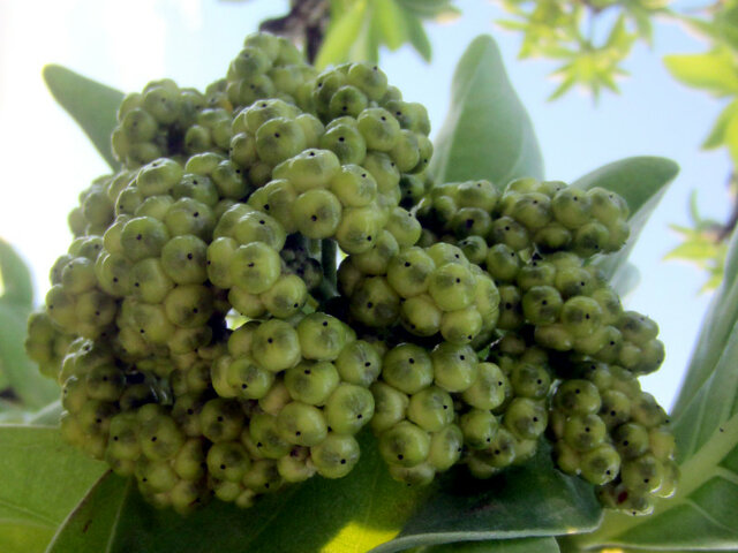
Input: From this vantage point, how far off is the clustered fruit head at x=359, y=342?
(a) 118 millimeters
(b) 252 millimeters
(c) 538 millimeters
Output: (a) 118 millimeters
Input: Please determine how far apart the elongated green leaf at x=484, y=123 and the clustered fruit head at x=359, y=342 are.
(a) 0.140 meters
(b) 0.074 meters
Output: (b) 0.074 meters
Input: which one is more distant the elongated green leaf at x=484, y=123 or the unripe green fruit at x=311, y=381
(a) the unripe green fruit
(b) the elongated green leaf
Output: (b) the elongated green leaf
